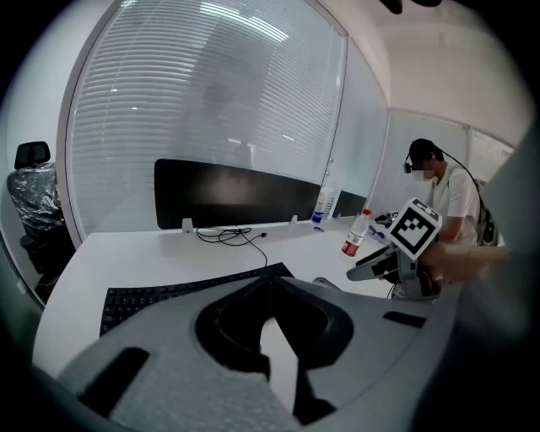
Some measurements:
How far is the spot at x=377, y=151 from the spot at x=367, y=251 in inches?

56.5 in

What is the distance between the camera and the spot at x=370, y=304 in inches?

1.8 in

Tell me the distance from the camera to the spot at x=350, y=214. [inches]

49.9 in

Can you measure the spot at x=331, y=214 to the spot at x=350, y=214 in inches?

17.8 in

Let me check the distance from the spot at x=370, y=304 to the spot at x=375, y=213. [inches]

82.2 in

Need the camera-distance difference: the spot at x=377, y=151 minus the spot at x=347, y=159. [inches]

13.9 in

Quick one: depth of the spot at x=331, y=214 in inches?

39.7 in

The spot at x=375, y=213 or the spot at x=367, y=251, which one's closer?

The spot at x=367, y=251

